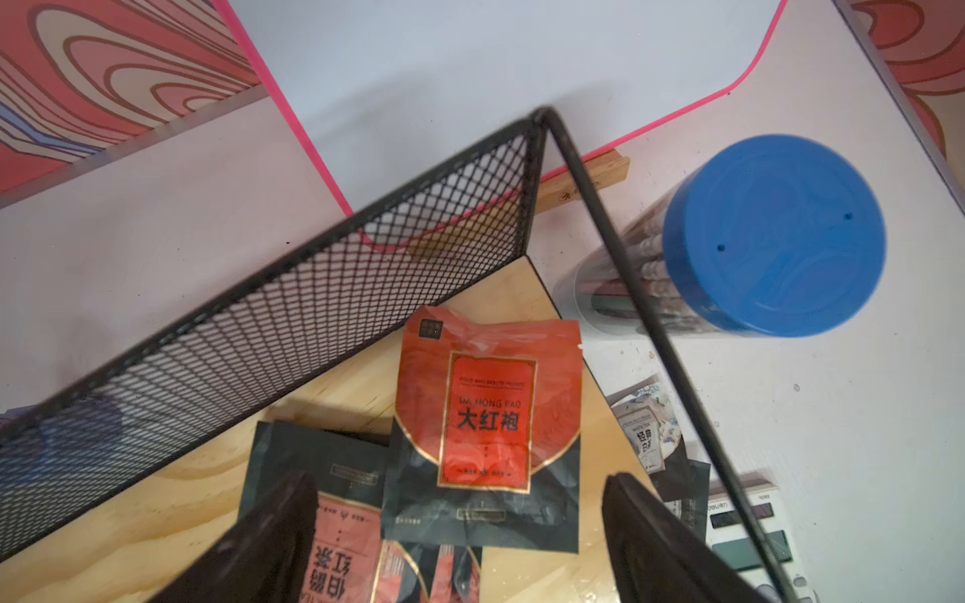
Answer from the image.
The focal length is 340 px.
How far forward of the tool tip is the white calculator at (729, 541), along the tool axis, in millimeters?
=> ~105 millimeters.
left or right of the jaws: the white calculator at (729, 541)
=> Right.
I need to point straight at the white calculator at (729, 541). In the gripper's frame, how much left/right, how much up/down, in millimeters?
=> Right 213 millimeters and down 200 millimeters.
